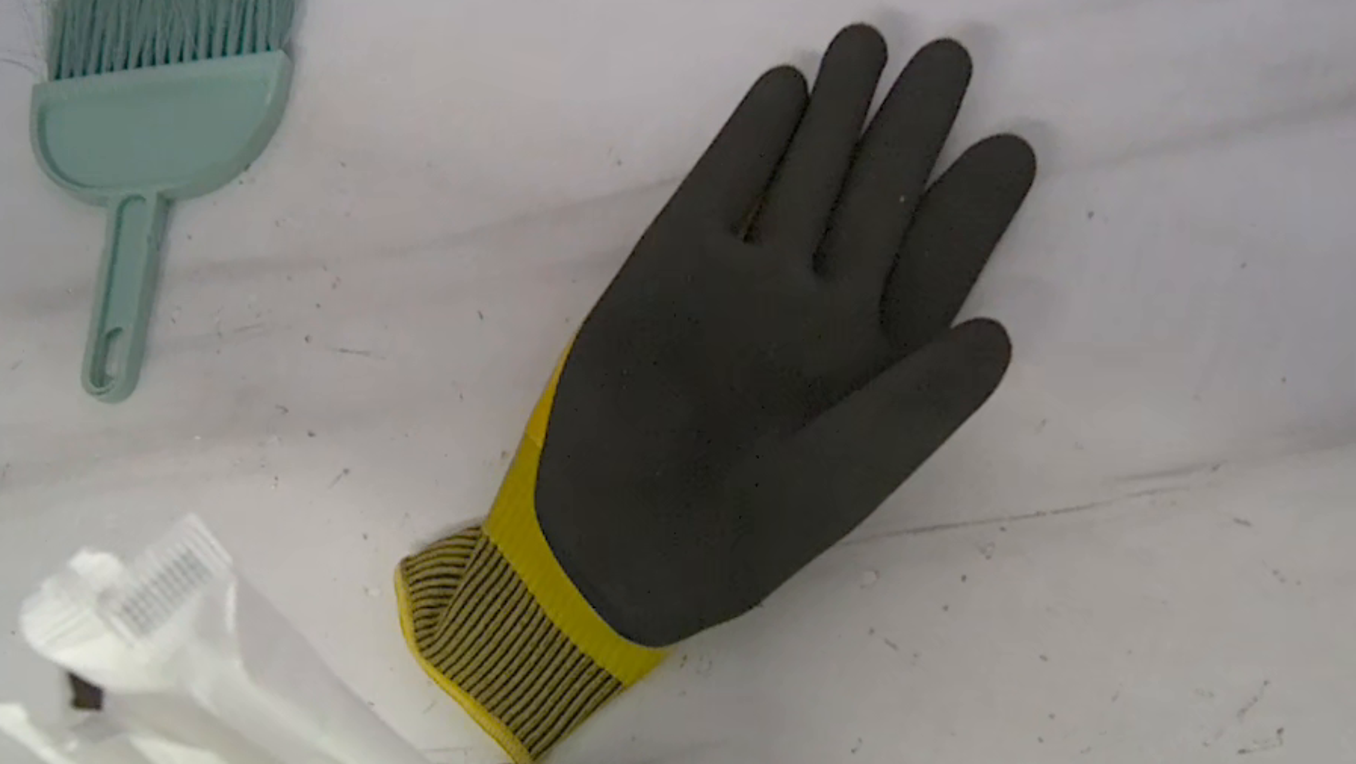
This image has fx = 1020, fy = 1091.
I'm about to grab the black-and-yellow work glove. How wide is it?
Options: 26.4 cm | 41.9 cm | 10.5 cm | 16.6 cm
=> 10.5 cm
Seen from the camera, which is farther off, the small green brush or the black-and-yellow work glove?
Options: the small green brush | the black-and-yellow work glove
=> the small green brush
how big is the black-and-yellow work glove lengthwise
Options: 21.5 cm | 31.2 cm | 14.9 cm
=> 21.5 cm
